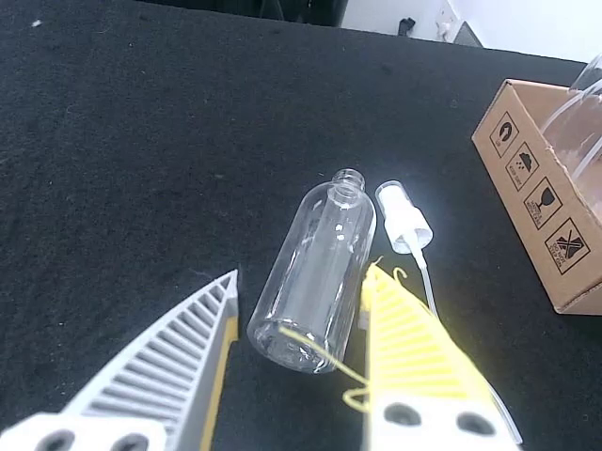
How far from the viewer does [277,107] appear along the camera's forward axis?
0.342 meters

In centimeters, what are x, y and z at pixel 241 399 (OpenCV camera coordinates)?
(-2.1, 8.1, 19.2)

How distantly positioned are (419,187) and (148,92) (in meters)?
0.215

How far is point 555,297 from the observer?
0.823 ft

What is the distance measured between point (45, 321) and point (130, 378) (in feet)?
0.445

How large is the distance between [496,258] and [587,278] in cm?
5.1

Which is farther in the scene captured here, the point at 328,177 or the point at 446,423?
the point at 328,177

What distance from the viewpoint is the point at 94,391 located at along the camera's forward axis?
8.9 centimetres

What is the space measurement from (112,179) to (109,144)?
0.034 meters

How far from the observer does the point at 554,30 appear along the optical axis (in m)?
1.090

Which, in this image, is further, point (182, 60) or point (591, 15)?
point (591, 15)

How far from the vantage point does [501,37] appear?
1.315 meters

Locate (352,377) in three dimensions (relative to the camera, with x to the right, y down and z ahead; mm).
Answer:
(31, 76, 206)

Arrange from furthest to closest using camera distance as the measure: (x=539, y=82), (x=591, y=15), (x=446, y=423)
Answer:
1. (x=591, y=15)
2. (x=539, y=82)
3. (x=446, y=423)

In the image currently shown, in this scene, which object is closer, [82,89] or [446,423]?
[446,423]

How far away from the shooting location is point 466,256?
26.9 centimetres

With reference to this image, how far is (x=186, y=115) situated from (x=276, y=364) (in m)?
0.198

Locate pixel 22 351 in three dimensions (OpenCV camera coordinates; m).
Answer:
(-0.119, 0.059, 0.191)

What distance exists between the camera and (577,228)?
239 mm

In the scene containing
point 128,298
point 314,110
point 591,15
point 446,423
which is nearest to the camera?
point 446,423

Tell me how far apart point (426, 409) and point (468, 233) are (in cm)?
22.5

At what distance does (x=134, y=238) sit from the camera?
240mm

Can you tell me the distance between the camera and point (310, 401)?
0.195m
